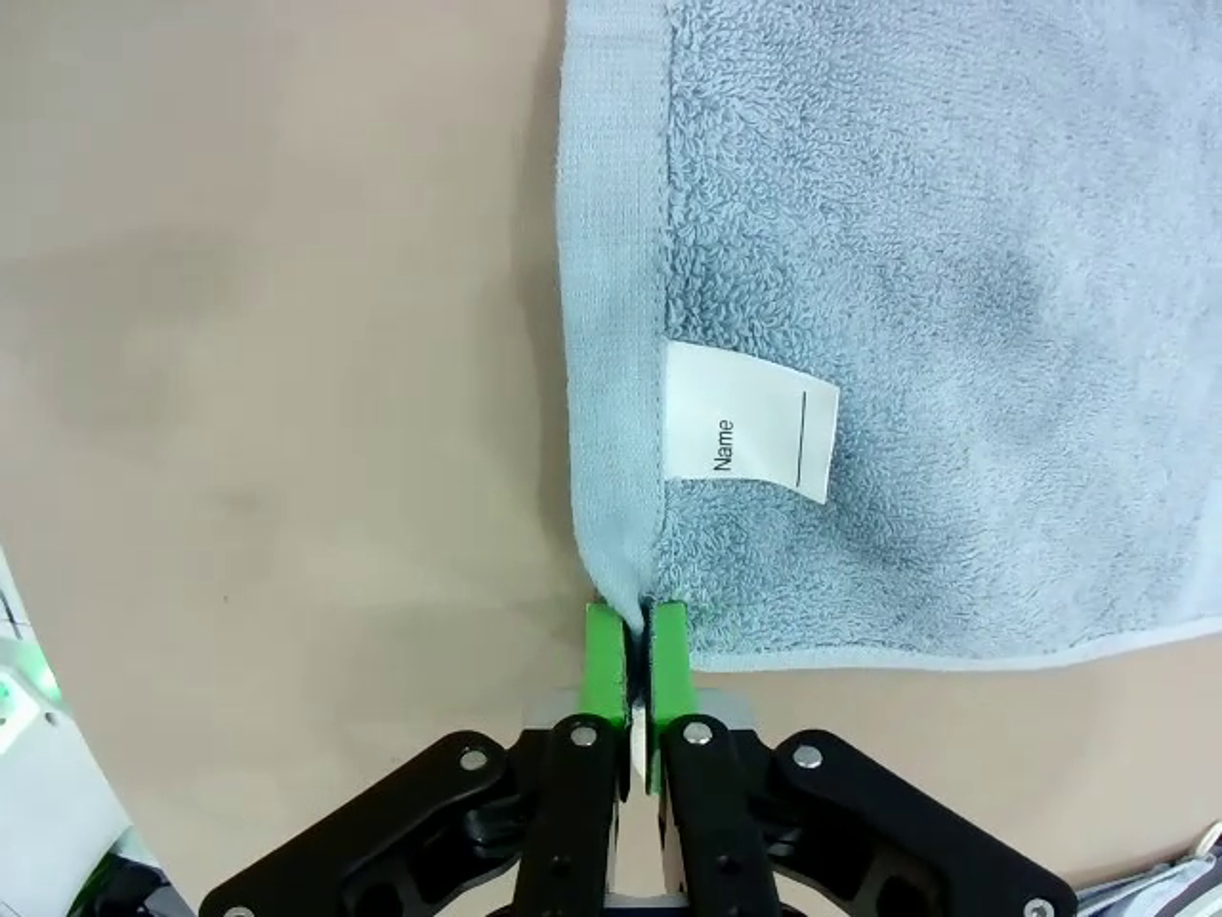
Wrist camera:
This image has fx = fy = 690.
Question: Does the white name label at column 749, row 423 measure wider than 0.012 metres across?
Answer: yes

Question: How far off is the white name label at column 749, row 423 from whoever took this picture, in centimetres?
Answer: Roughly 13.7 centimetres from the viewpoint.

